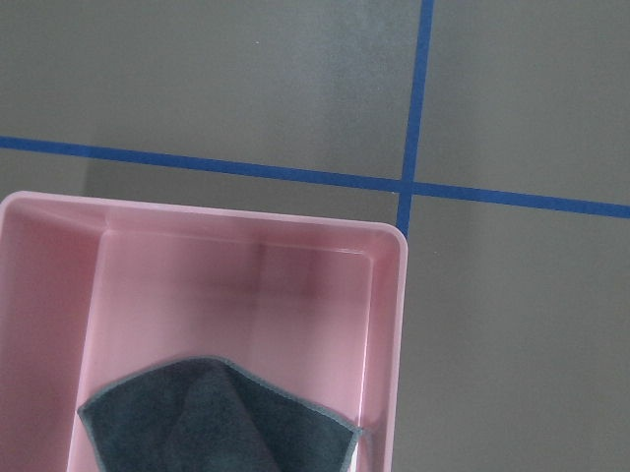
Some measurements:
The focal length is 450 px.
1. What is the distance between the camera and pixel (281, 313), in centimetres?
36.1
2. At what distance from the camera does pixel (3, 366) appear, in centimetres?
28.7
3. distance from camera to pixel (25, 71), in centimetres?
39.5
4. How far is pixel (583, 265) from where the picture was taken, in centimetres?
35.4
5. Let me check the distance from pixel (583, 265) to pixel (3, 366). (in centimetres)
41.6
